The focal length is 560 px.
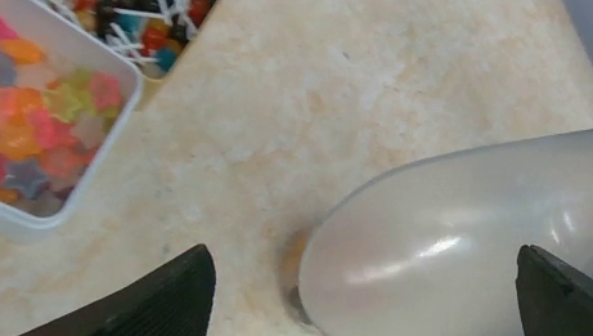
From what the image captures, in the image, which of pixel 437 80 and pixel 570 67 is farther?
pixel 570 67

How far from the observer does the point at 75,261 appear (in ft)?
1.080

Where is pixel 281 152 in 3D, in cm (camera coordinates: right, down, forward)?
(-1.0, -1.1, 41.4)

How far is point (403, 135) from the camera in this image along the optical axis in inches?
18.85

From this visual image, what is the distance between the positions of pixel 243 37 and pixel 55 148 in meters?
0.163

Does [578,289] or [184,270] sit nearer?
[578,289]

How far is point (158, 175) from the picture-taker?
1.199 feet

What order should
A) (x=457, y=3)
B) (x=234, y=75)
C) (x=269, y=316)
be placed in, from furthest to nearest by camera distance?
(x=457, y=3) > (x=234, y=75) > (x=269, y=316)

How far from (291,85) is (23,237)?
0.215 metres

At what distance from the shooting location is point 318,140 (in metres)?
0.433

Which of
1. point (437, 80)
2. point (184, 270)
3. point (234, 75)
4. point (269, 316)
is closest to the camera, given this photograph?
point (184, 270)

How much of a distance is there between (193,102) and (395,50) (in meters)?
0.203

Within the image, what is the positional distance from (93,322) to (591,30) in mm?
784

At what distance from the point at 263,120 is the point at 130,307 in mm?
317

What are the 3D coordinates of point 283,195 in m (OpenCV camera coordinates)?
(-0.008, 0.020, 0.406)

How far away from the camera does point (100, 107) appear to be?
33.1 cm

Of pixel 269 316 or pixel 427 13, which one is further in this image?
pixel 427 13

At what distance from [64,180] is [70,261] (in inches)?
1.85

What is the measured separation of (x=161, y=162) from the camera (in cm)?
36.8

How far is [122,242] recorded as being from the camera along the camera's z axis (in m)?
0.344

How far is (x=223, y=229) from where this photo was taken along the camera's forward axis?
0.377m

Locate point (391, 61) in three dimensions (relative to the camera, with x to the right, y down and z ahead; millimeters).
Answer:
(86, -95, 495)

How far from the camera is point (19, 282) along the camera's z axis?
31.3 cm
